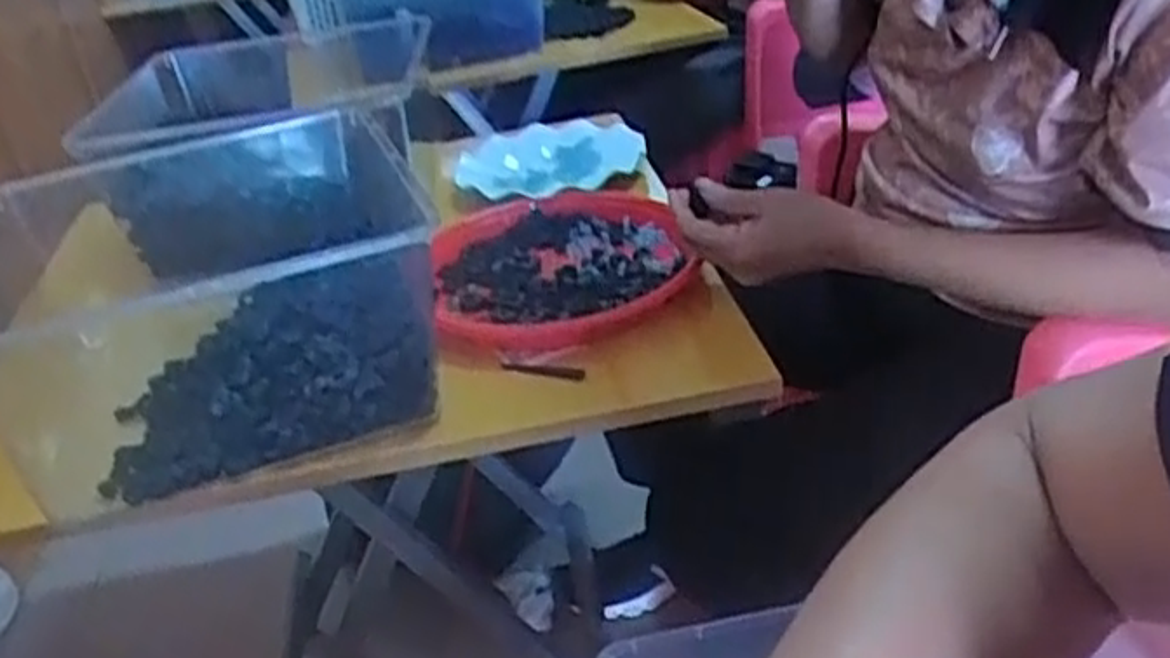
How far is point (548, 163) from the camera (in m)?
1.161
